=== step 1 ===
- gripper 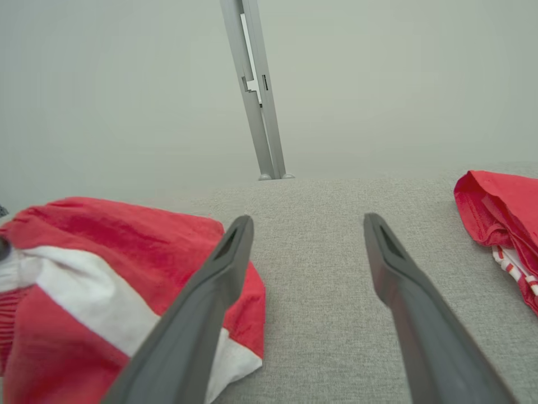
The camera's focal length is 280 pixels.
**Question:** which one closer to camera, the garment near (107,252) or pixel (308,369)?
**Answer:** the garment near (107,252)

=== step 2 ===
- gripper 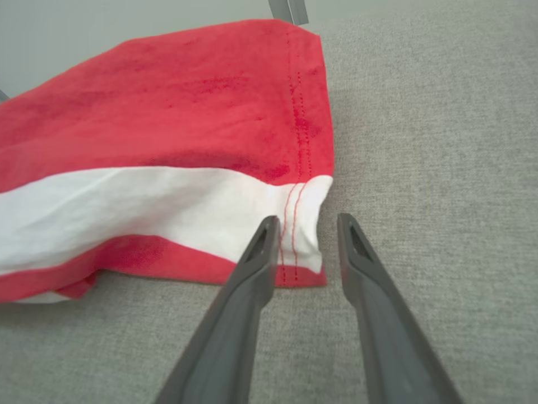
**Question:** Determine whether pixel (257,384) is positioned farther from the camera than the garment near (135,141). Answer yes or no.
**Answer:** no

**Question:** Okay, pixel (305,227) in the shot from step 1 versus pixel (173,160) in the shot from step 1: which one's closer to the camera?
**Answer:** pixel (305,227) in the shot from step 1

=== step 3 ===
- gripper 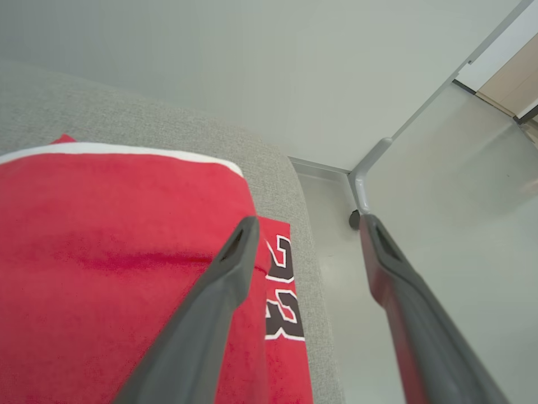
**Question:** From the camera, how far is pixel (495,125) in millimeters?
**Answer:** approximately 2412 millimeters

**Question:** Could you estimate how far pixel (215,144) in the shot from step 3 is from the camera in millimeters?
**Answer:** approximately 311 millimeters

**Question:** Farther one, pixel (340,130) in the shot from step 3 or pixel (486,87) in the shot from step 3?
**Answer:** pixel (486,87) in the shot from step 3

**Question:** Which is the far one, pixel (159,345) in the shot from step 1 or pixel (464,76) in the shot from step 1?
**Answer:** pixel (464,76) in the shot from step 1

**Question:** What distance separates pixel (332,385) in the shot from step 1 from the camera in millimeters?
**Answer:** approximately 176 millimeters

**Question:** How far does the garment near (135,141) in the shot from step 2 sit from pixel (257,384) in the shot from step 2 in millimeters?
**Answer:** approximately 123 millimeters

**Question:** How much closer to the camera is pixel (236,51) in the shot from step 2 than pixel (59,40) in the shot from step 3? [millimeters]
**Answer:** 352 millimeters

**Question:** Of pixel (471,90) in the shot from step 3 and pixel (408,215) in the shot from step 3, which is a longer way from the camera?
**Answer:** pixel (471,90) in the shot from step 3

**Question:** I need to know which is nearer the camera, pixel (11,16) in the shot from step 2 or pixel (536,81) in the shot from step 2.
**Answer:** pixel (536,81) in the shot from step 2

